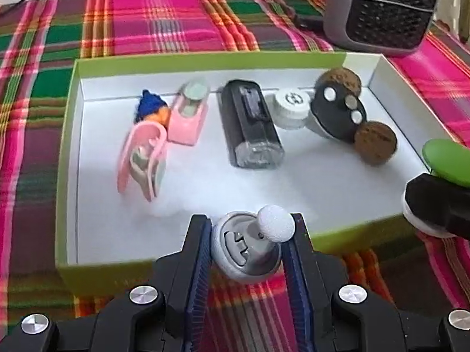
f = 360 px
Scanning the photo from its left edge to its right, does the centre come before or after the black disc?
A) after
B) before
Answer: B
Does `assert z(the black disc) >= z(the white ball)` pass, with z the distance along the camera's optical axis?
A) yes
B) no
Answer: A
